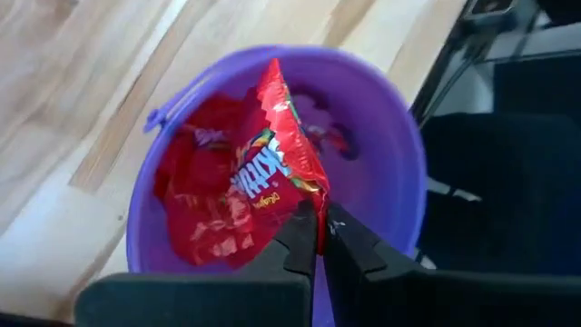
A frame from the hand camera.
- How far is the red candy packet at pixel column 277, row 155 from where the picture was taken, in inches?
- 4.4 in.
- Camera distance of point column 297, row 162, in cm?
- 10.7 cm.
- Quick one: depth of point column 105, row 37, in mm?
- 175 mm.
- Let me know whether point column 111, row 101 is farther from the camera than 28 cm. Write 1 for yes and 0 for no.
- 0
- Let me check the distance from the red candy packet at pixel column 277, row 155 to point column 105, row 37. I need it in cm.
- 14.4 cm.
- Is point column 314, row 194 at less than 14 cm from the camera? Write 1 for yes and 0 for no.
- 1
